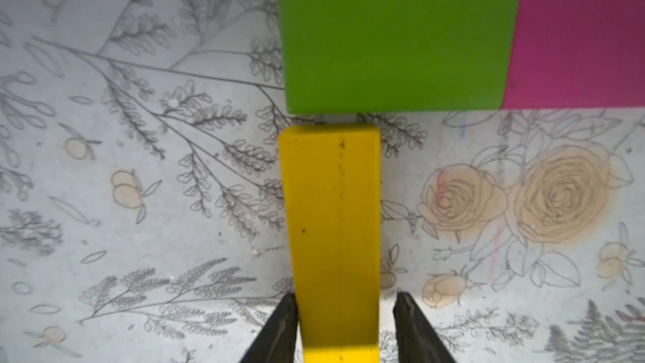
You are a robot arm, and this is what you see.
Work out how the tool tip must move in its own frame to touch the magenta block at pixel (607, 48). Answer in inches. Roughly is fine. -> right: 3 inches / up: 3 inches / forward: 1 inch
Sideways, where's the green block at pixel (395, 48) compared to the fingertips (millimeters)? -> right: 12 millimeters
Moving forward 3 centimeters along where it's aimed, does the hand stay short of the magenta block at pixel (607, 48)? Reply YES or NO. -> NO
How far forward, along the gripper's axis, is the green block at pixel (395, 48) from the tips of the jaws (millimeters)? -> 8 millimeters
